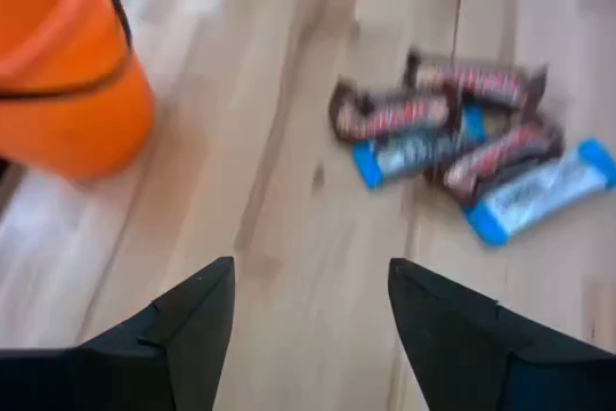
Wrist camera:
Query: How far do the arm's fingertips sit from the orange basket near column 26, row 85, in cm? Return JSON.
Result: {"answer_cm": 17.3}
